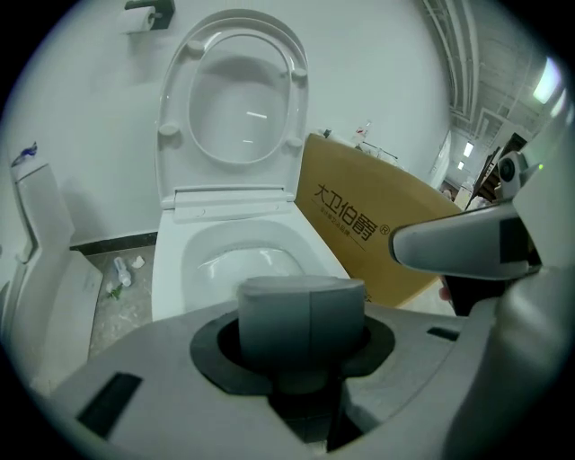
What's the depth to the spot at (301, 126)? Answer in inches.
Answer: Approximately 12.6 inches
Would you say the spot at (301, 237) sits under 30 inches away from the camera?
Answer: Yes
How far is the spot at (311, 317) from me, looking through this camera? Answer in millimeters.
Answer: Approximately 59 millimeters
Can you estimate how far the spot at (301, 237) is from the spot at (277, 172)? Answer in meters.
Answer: Approximately 0.202 meters
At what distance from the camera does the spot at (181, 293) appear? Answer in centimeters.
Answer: Approximately 16.1 centimeters
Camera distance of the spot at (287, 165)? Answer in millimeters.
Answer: Approximately 378 millimeters
